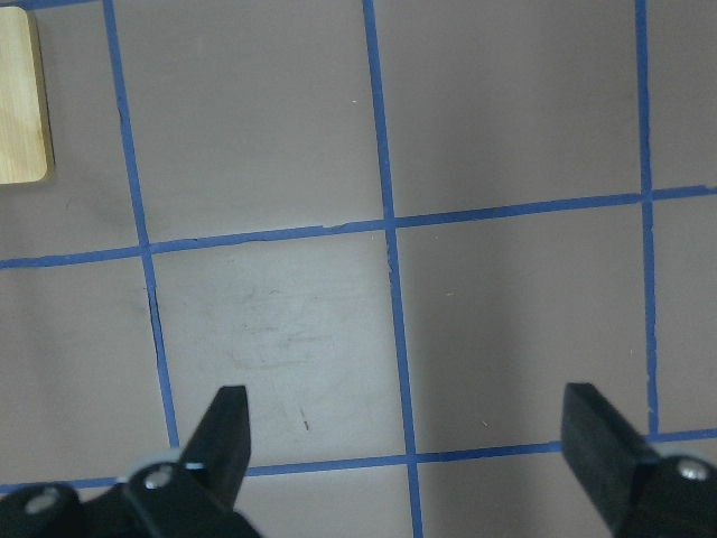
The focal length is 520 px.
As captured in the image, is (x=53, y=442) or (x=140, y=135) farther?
(x=53, y=442)

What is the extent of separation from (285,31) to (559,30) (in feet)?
0.82

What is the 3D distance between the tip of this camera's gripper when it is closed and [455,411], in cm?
38.6

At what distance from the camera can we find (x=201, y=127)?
1.623 feet

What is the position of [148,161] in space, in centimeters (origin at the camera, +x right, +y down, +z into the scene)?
(-21.0, -10.0, 50.1)

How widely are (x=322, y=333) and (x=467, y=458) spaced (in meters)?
0.20

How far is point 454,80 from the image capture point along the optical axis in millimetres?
480

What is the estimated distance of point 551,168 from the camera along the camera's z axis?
48.7cm

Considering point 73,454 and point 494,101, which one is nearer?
point 494,101

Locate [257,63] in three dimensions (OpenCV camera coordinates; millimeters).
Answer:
(-102, -189, 485)

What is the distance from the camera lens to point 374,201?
49.8 centimetres

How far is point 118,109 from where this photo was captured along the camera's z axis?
19.48 inches

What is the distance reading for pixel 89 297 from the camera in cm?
52.1

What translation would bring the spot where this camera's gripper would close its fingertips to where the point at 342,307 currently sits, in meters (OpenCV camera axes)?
(-0.036, 0.001, 0.354)

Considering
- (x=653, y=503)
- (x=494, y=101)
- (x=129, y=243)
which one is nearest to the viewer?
(x=653, y=503)

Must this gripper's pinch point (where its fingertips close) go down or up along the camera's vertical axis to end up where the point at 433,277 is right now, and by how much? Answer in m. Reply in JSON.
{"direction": "up", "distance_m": 0.029}

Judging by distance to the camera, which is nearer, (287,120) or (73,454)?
(287,120)

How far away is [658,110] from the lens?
477mm

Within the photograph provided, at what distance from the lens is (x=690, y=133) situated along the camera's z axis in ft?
1.57

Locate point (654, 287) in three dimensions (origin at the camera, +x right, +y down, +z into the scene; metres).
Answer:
(0.273, 0.020, 0.499)

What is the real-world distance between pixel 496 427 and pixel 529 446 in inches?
1.52

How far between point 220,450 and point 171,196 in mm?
431

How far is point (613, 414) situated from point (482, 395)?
410 mm

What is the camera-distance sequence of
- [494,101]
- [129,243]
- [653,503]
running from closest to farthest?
[653,503], [494,101], [129,243]

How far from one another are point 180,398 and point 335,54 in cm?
36.9

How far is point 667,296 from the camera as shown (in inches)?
19.67

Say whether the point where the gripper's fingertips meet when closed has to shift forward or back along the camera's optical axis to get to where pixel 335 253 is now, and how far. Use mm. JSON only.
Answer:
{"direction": "forward", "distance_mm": 347}
